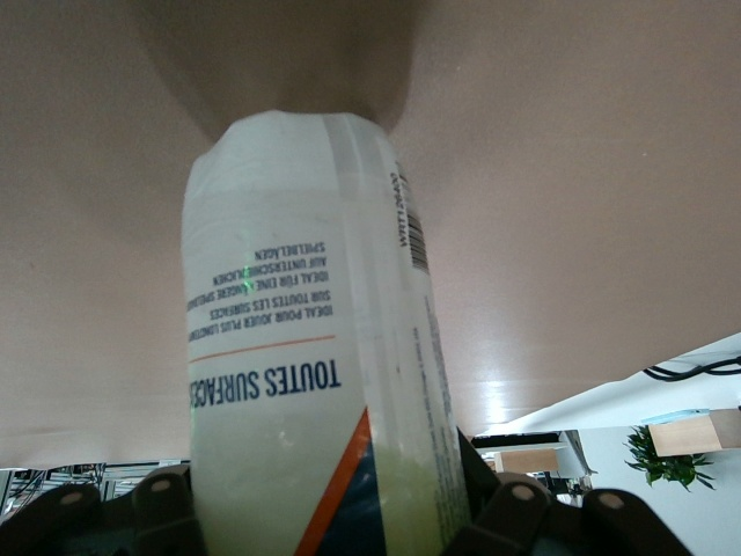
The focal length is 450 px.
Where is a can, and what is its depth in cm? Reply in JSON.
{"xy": [307, 346], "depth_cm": 10.2}
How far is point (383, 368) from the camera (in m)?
0.10
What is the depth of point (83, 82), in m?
0.13
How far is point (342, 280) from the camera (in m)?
0.11
